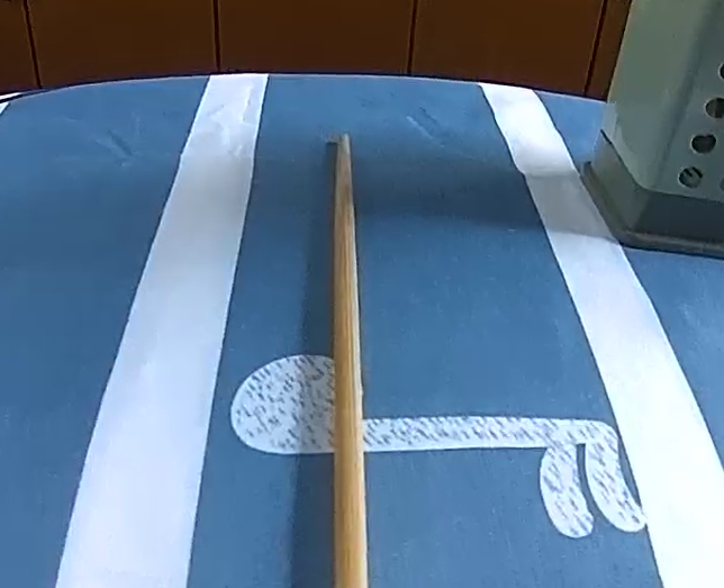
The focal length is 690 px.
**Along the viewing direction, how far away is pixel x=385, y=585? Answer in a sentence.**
The z-distance from the camera to pixel x=385, y=585 is 5.1 inches.

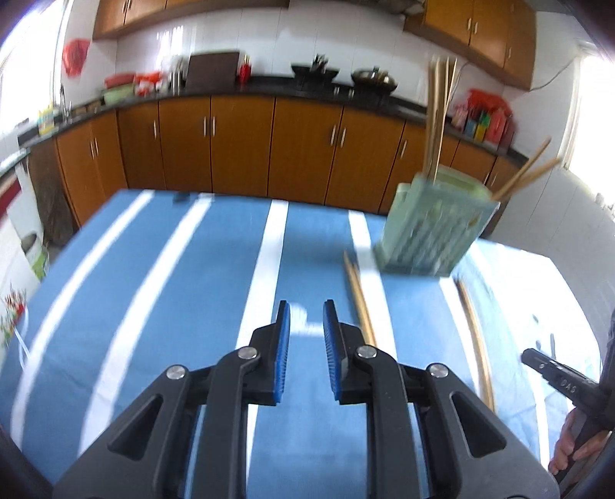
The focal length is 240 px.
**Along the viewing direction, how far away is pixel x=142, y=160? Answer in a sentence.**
The z-distance from the camera to pixel x=142, y=160 is 50.5 inches.

